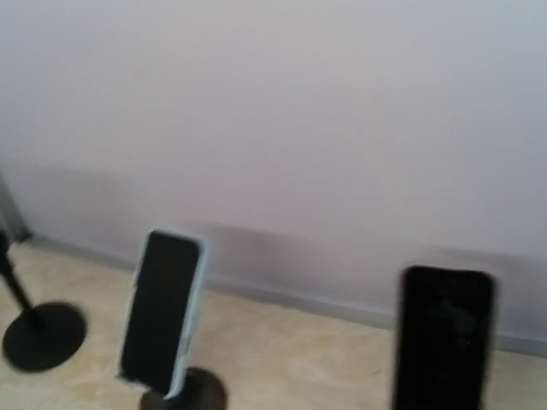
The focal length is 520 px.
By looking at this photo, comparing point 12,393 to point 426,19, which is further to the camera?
point 12,393

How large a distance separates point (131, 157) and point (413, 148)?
344 millimetres

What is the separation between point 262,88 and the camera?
0.502m

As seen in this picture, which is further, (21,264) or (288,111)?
(21,264)

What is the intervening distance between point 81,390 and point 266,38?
0.426m

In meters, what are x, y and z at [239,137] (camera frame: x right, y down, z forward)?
(-0.036, -0.071, 0.546)

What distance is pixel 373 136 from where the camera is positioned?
1.579 feet

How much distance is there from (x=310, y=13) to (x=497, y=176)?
220 millimetres

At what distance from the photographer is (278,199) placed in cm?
57.3

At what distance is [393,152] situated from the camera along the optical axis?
18.96 inches

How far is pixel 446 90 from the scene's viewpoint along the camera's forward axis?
42.9 cm

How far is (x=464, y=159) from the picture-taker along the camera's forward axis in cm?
45.6

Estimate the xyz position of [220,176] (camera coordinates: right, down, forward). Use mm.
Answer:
(-60, -32, 588)

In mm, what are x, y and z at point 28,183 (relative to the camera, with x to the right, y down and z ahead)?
(-382, -33, 770)

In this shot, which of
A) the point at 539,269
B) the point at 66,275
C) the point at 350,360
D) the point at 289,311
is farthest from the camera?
the point at 66,275

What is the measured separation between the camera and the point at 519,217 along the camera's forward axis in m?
0.463

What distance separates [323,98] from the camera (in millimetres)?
480

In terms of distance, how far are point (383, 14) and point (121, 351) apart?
15.21 inches

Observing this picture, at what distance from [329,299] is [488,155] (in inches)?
10.75

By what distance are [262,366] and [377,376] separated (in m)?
0.123

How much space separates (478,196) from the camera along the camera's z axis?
0.469 meters

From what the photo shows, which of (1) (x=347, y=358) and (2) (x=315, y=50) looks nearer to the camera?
(2) (x=315, y=50)

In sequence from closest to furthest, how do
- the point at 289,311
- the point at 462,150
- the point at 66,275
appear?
the point at 462,150 → the point at 289,311 → the point at 66,275
